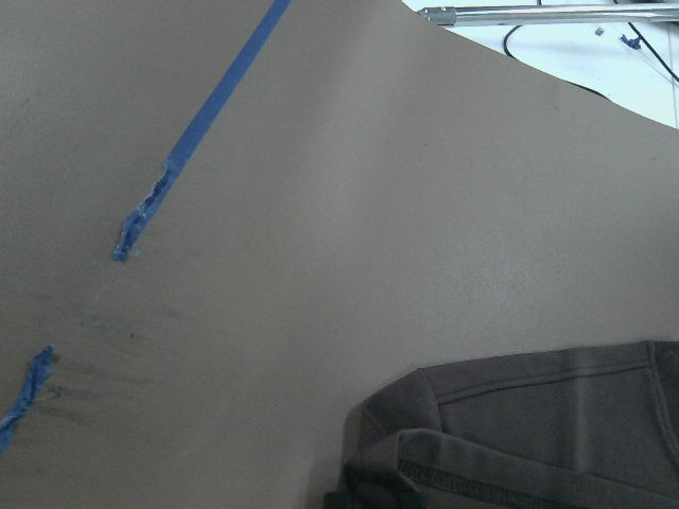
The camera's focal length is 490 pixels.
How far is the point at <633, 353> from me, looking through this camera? Along the camera's viewing axis, the point at <633, 353> is 10.5 inches out.
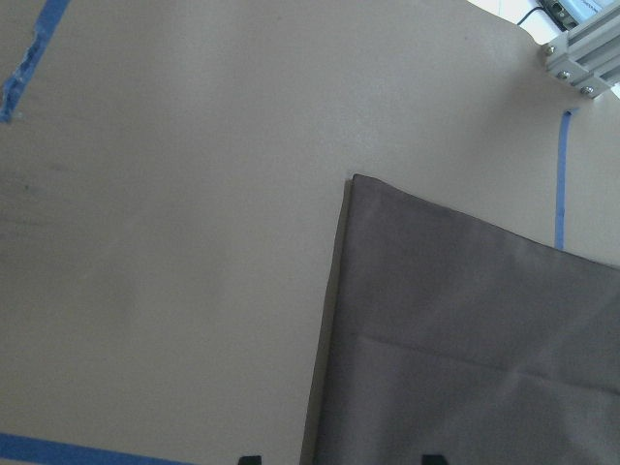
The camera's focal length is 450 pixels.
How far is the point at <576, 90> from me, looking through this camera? Along the camera's viewing axis, the point at <576, 90> is 17.2 inches out.
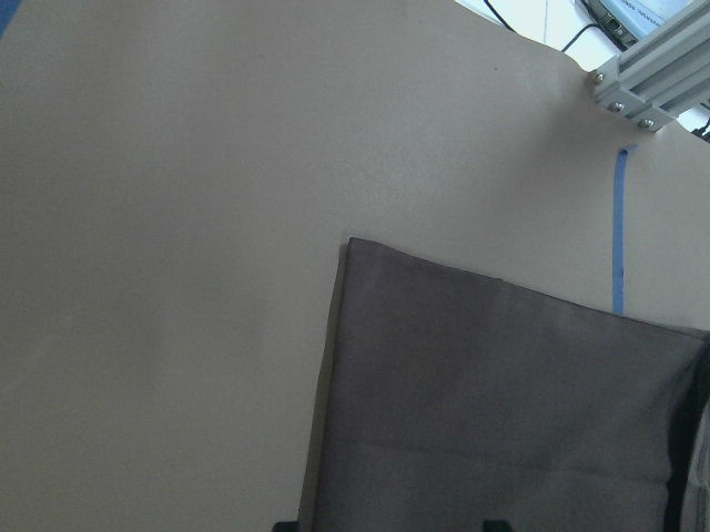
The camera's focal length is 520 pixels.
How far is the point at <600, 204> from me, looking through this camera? Along the camera's viewing axis, the point at <600, 204> is 15.0 inches out.
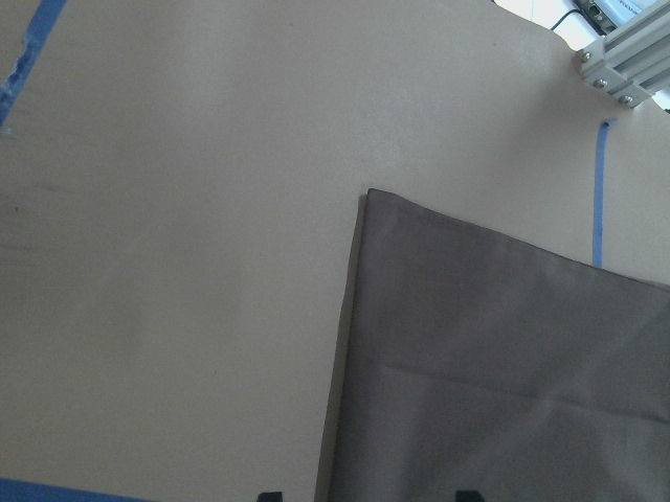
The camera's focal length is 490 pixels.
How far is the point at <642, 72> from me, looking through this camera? Along the camera's viewing axis, the point at <642, 72> is 15.8 inches out.
